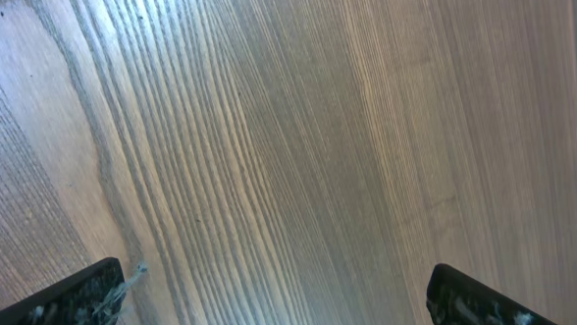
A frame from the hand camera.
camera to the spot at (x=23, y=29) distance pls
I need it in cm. ~20.3 cm
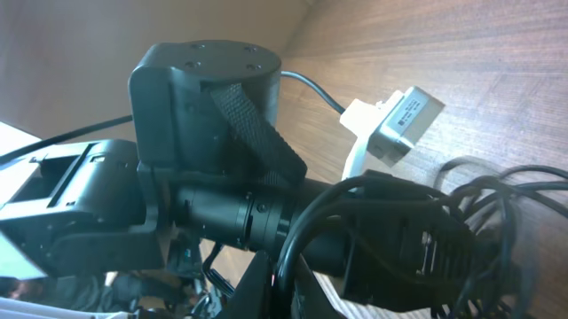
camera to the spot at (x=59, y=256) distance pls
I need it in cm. ~15.3 cm
